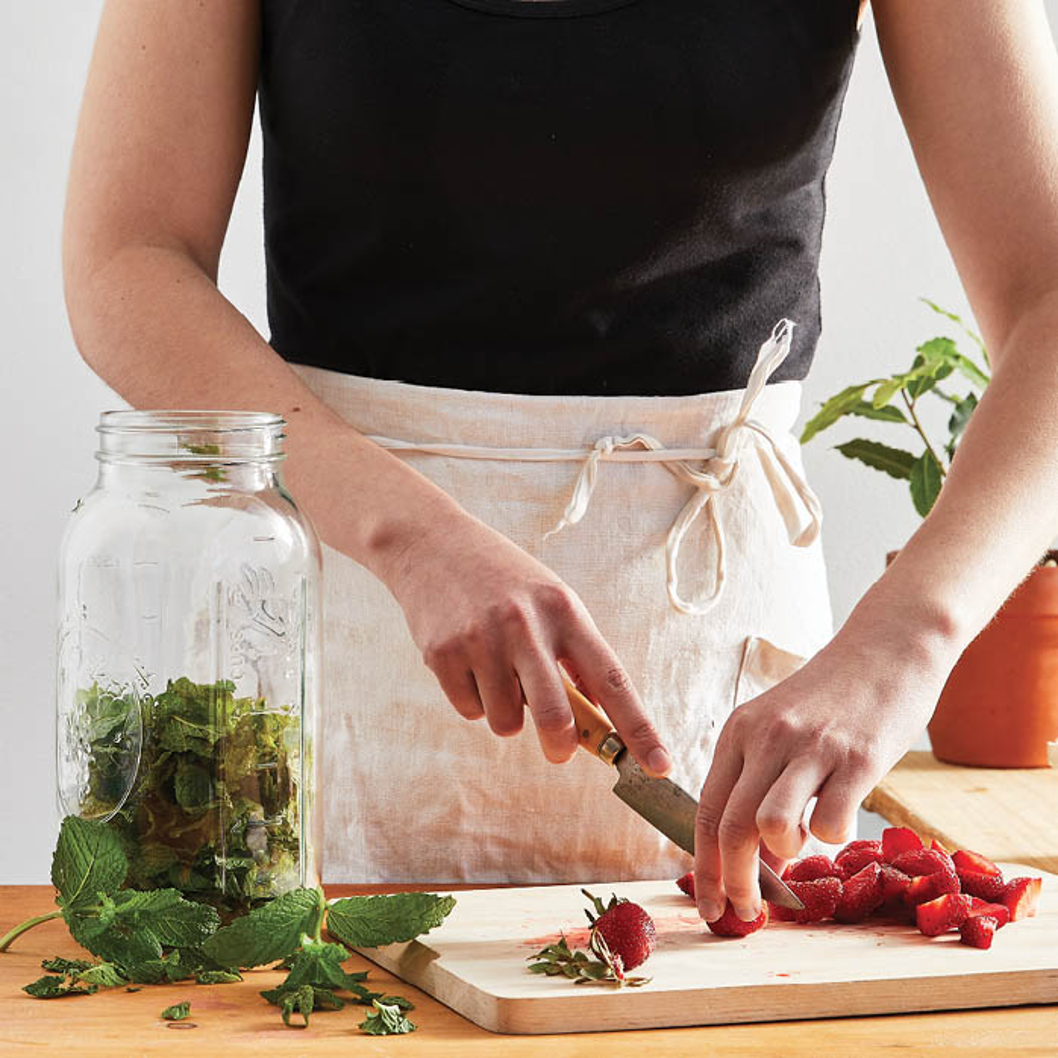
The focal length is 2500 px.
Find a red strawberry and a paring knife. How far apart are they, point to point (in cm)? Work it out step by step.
Red strawberry: pixel (620, 932), depth: about 110.8 cm
Paring knife: pixel (654, 791), depth: about 120.3 cm
Gap across the image: about 5.6 cm
Depth gap = 120.3 - 110.8 = 9.5 cm
Straight-line distance = sqrt(gap across the image^2 + depth gap^2) = sqrt(5.6^2 + 9.5^2) = 11.0 cm
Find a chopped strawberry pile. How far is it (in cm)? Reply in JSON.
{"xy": [898, 890], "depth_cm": 119.8}
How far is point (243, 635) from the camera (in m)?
1.12
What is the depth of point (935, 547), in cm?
119.1
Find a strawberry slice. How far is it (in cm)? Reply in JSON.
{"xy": [811, 899], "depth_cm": 118.8}
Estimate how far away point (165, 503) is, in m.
1.12
